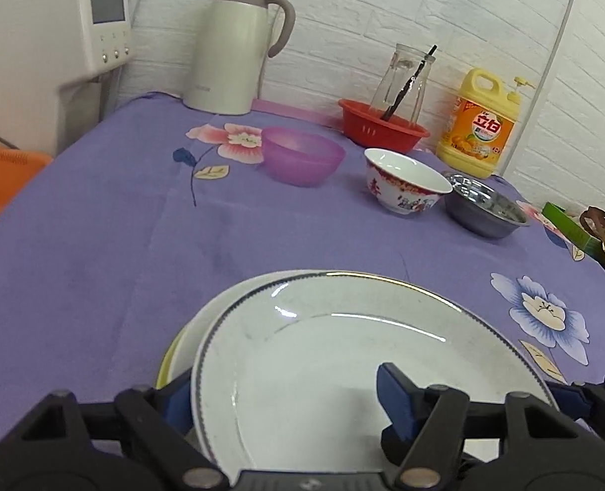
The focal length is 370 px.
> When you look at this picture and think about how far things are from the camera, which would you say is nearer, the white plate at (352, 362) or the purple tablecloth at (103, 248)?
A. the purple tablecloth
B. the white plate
B
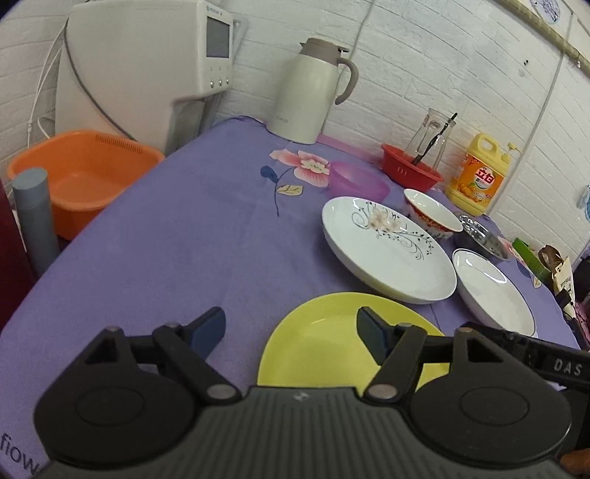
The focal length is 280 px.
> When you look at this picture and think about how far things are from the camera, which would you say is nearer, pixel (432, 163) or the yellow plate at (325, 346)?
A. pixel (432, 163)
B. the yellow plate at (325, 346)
B
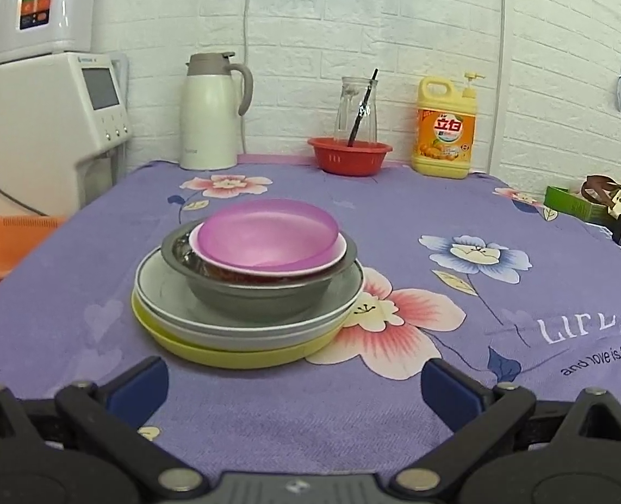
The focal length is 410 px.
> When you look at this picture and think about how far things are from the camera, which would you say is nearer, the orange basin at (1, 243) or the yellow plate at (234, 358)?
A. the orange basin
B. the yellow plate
B
